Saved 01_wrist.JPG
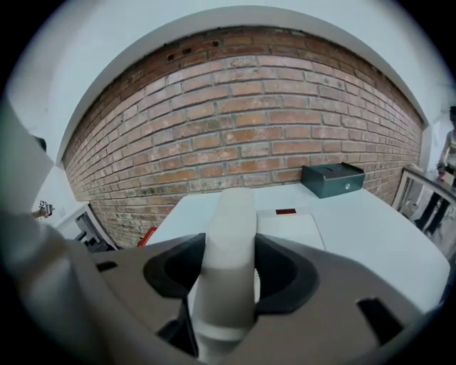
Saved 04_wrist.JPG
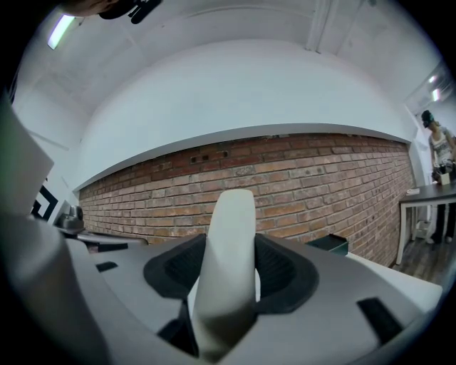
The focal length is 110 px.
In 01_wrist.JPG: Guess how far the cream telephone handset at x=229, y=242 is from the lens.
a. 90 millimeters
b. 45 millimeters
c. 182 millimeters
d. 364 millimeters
a

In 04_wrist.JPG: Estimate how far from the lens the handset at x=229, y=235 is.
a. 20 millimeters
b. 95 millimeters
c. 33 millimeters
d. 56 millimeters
b

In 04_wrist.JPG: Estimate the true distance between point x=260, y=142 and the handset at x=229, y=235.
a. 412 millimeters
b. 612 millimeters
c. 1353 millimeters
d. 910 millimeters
b

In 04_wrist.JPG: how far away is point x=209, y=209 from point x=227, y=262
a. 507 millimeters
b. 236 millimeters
a

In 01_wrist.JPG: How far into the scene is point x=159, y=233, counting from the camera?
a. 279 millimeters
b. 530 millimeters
a

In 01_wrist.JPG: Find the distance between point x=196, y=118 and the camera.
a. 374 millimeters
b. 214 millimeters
a

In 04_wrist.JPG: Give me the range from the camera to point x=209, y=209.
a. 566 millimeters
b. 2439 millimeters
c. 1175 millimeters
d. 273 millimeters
a

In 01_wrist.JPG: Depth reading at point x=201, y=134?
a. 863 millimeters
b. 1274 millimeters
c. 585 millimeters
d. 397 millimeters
d

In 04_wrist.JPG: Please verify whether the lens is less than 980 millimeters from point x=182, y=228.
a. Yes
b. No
a

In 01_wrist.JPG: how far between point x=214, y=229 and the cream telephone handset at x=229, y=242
19 millimeters.

